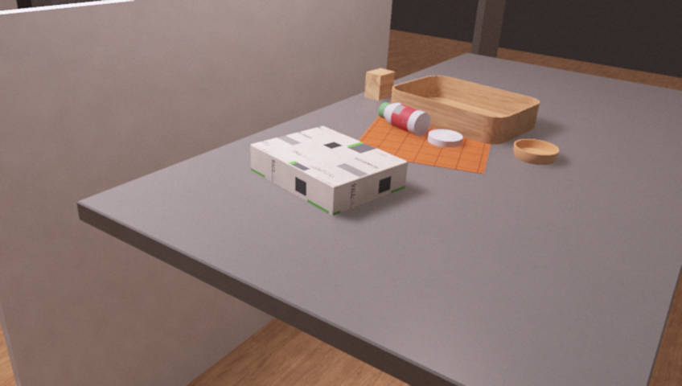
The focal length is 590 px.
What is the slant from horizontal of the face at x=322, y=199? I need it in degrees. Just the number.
90
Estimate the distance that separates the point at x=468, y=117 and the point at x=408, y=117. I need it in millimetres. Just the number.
105
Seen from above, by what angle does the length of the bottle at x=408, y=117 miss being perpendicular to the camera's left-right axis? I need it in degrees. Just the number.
42
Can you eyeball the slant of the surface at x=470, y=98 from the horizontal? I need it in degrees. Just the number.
90
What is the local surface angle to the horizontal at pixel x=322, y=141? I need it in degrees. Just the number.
0
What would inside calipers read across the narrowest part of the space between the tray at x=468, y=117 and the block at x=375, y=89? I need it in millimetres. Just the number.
58
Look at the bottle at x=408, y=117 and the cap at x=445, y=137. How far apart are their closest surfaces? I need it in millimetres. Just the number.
12
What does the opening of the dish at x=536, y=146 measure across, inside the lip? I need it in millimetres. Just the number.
68
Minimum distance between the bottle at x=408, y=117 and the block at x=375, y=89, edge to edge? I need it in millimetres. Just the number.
128
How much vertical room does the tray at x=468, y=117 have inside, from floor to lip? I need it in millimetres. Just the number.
47
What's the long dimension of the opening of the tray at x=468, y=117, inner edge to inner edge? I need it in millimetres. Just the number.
241
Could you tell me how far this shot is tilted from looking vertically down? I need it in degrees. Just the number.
64
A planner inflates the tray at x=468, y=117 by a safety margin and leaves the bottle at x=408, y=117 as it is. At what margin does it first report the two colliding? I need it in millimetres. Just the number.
27
